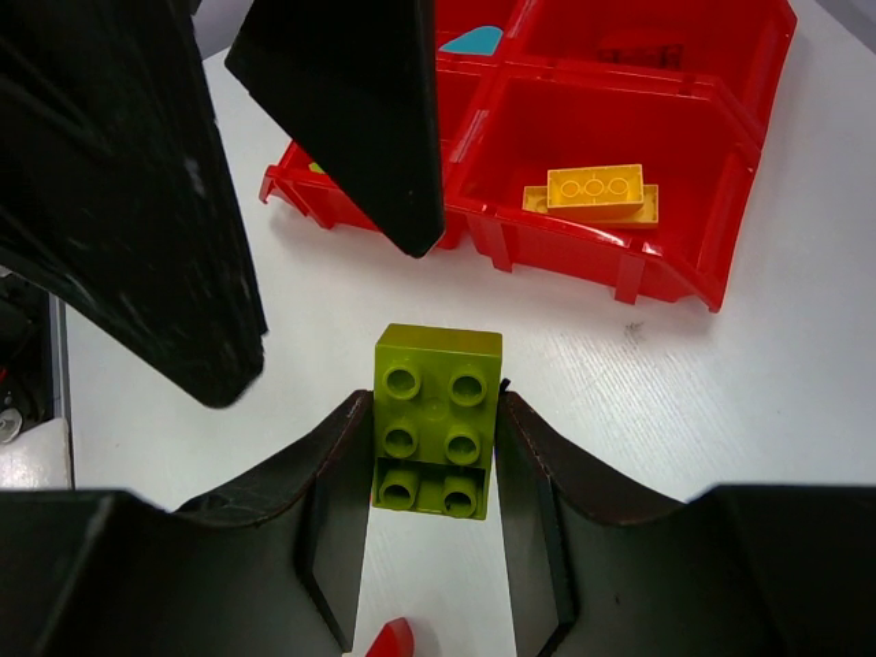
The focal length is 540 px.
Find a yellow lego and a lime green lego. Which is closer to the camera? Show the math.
Yellow lego: pixel (597, 192), depth ≈ 37.3 cm
Lime green lego: pixel (435, 375), depth ≈ 13.2 cm
Comparison: 13.2 < 37.3
Closer to the camera: lime green lego
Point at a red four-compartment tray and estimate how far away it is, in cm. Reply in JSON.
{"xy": [664, 85], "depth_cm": 33.5}
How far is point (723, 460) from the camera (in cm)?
32.0
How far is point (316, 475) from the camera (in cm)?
8.6
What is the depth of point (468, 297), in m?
0.402
